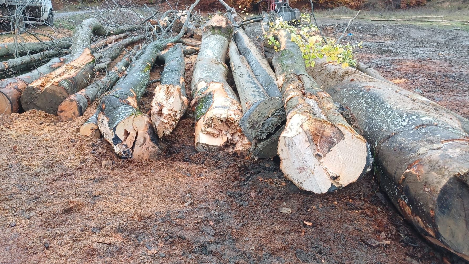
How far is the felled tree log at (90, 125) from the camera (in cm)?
374.6
